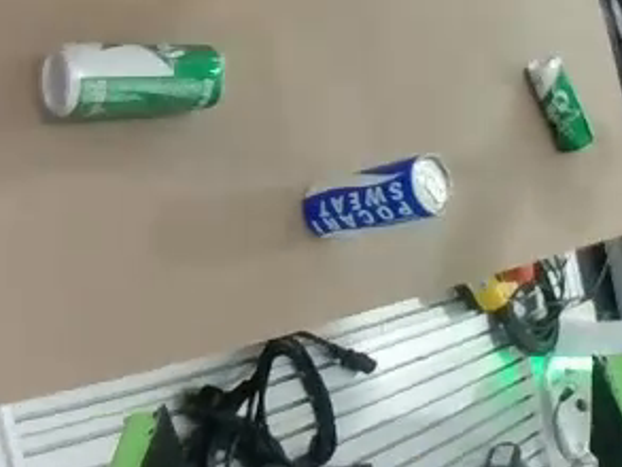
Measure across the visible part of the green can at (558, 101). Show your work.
True span ≈ 13.9 cm
Endpoints: (541, 60), (579, 150)
Apparent span = √((579 - 541)² + (150 - 60)²) = 98 px
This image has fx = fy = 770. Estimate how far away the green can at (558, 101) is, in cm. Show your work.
Distance = focal length · true span / apparent span = 770 · 13.9 / 98 = 109.2 cm
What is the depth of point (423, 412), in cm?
95.3
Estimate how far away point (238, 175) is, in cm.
64.5
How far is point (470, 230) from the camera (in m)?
0.87
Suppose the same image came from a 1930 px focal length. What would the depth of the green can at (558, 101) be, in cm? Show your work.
Distance = focal length · true span / apparent span = 1930 · 13.9 / 98 = 273.7 cm
